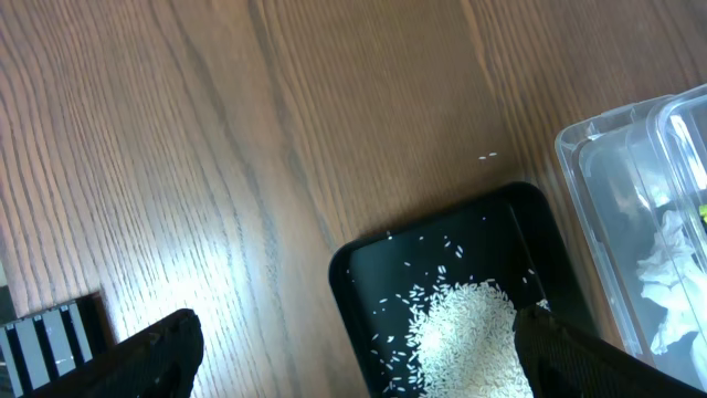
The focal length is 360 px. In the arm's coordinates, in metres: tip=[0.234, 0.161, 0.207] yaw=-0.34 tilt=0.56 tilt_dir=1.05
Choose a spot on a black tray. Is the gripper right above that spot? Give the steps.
Black tray: pixel (502, 227)
Spot straight below the gripper: (327, 261)
Error right in the picture ≈ 0.156 m
Error up in the picture ≈ 0.031 m
Picture right, in the arm's axes = (cos(yaw), sin(yaw)) = (cos(-0.34), sin(-0.34)) = (0.943, -0.333)
Picture up, in the arm's axes = (-sin(yaw), cos(yaw)) = (0.333, 0.943)
Move = error right × picture right + error up × picture up = 0.156 × (0.943, -0.333) + 0.031 × (0.333, 0.943) = (0.157, -0.023) m
New position = tip + move = (0.234, 0.161) + (0.157, -0.023) = (0.391, 0.138) m
Length of the move = √(0.157² + (-0.023)²) = 0.159 m
Lined up (within 0.02 m)? 0.159 ≥ 0.02, so no
